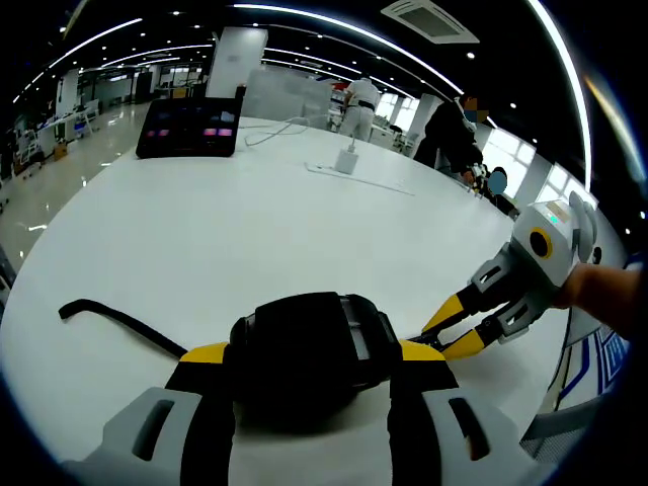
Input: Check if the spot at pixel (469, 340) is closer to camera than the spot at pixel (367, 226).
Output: Yes
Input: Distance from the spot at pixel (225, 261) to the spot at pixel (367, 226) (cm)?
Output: About 21.4 cm
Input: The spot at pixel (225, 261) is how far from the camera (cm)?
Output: About 19.4 cm
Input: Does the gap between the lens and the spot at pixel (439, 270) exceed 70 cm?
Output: No
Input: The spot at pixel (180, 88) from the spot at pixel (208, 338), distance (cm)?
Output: About 544.5 cm
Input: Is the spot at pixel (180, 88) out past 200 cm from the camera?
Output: Yes
